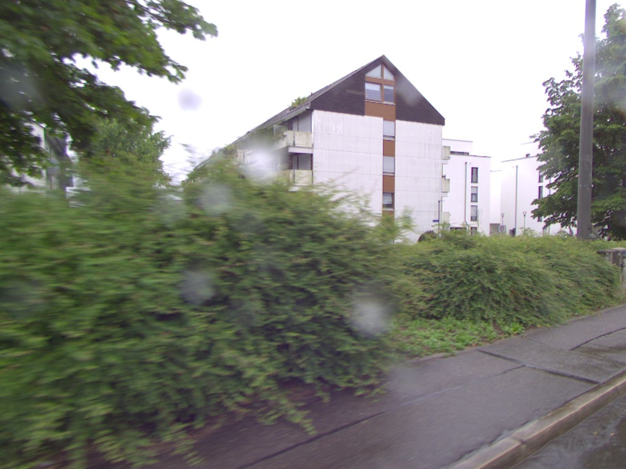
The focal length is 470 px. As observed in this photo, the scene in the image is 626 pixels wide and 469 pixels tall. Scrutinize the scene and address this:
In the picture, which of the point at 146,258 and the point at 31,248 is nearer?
the point at 31,248

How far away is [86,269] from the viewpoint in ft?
9.74

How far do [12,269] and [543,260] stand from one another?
332 inches

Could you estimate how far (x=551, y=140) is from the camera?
27.0m

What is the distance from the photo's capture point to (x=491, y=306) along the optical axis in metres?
7.03

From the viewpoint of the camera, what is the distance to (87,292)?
9.35 ft

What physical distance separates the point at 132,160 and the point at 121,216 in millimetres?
51637

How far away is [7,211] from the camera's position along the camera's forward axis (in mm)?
2959

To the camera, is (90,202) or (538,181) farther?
(538,181)

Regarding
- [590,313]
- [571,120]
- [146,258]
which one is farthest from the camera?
[571,120]

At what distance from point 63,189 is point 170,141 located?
59.4 meters

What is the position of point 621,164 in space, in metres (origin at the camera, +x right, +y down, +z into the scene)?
(17.23, -3.75, 26.15)

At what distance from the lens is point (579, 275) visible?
8868 mm

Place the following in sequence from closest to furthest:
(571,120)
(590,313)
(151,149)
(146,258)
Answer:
1. (146,258)
2. (590,313)
3. (571,120)
4. (151,149)

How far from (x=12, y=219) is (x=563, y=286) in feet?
27.2

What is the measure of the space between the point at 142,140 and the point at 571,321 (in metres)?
51.9

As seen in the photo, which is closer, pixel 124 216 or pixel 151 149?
pixel 124 216

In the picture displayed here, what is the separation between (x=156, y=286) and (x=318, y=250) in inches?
54.7

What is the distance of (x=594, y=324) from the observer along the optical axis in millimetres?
7355

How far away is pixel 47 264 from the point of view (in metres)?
2.83

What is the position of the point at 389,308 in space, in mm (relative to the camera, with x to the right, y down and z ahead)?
(1266, 1190, 7760)

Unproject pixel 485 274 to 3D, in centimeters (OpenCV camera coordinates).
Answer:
(266, 60, 721)

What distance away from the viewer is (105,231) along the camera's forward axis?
3212mm
